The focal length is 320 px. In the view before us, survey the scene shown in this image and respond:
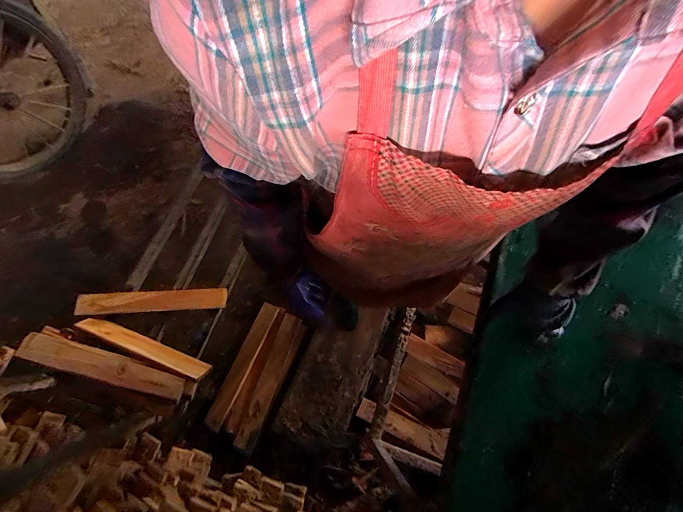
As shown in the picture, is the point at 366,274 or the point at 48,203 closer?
the point at 366,274

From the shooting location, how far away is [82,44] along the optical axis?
1.80 m

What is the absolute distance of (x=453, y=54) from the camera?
0.17 m

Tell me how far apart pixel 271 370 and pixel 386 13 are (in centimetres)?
131.2

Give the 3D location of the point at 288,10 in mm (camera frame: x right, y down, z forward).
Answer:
(-25, -115, 148)

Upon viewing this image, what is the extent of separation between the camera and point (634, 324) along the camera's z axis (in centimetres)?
57.9

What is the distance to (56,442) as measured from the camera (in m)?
0.89

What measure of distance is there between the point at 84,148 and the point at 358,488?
2.07m

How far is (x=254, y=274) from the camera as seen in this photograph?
57.71 inches

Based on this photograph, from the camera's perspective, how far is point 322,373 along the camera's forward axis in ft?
4.10

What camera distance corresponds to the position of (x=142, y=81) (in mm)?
1776

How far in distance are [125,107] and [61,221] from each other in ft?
2.47

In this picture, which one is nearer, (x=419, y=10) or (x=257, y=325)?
(x=419, y=10)

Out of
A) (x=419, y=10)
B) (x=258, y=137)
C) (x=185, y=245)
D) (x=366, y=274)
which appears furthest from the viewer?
(x=185, y=245)

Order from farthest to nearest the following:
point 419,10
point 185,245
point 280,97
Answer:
point 185,245 > point 280,97 > point 419,10

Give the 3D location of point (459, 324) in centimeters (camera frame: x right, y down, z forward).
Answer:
(48.7, 28.3, 130.3)

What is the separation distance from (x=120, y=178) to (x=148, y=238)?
1.163ft

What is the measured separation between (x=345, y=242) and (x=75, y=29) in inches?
97.22

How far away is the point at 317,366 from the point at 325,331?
139 millimetres

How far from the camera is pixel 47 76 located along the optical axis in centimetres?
150.0

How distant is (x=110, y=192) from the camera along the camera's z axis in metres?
1.54

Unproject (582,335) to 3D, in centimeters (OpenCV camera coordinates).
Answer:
(43.6, 14.4, 57.1)

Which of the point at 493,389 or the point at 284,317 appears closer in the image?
the point at 493,389
